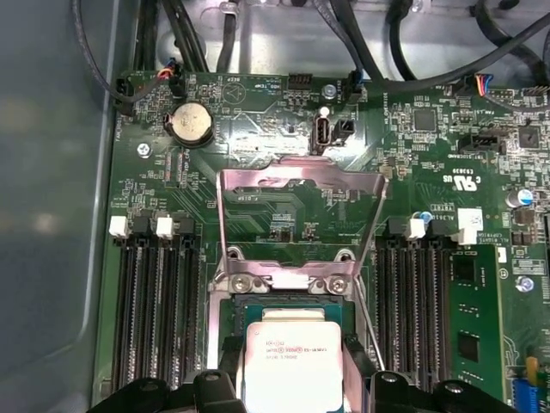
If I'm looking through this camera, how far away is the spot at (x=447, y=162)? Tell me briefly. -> The range from the camera to the spot at (x=447, y=162) is 7.1 in.
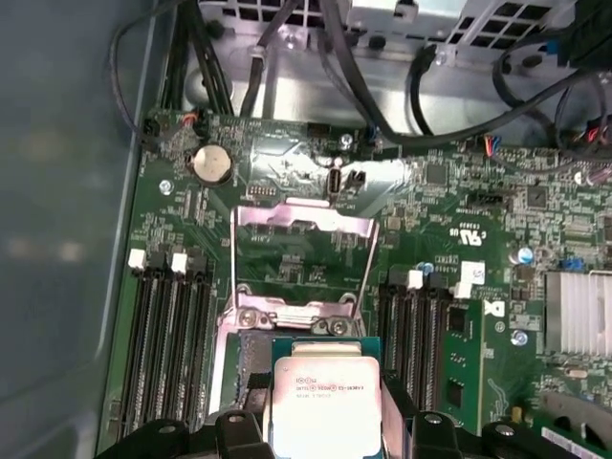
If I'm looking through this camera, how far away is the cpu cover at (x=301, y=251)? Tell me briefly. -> The range from the camera to the cpu cover at (x=301, y=251) is 7.9 in.
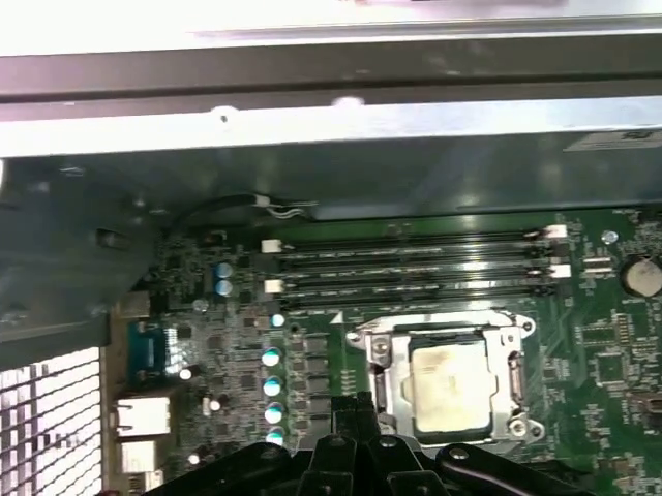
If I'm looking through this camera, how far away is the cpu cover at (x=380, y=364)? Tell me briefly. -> The range from the camera to the cpu cover at (x=380, y=364) is 8.5 in.
